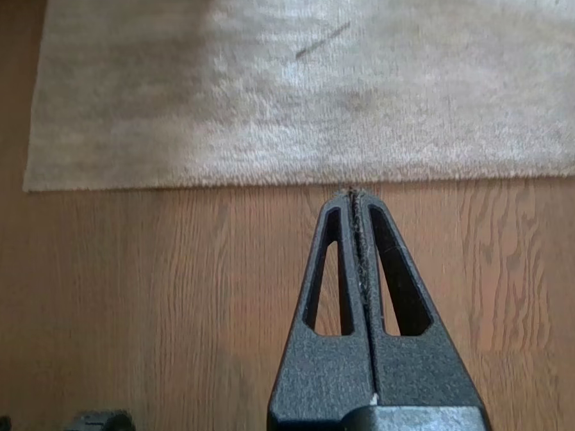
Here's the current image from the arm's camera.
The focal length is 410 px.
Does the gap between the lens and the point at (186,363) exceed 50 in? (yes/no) No
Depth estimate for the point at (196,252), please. 26.6 in
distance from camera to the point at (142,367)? 25.4 in
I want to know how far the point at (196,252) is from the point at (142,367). 7.6 in
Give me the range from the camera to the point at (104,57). 29.9 in
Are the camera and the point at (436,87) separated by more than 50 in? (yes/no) No
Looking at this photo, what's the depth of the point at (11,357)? 26.5 in
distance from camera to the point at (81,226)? 27.9 in
